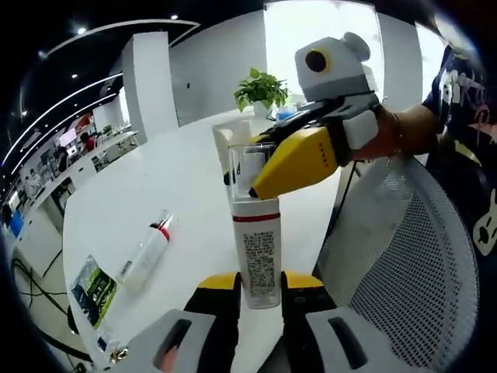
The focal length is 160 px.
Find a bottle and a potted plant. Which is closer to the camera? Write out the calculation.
Bottle: at (256, 217), depth ≈ 8.9 cm
Potted plant: at (261, 89), depth ≈ 92.0 cm
Compare the depths: 8.9 < 92.0
Closer to the camera: bottle
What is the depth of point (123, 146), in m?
3.159
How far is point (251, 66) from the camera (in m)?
1.925
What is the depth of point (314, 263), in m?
0.219
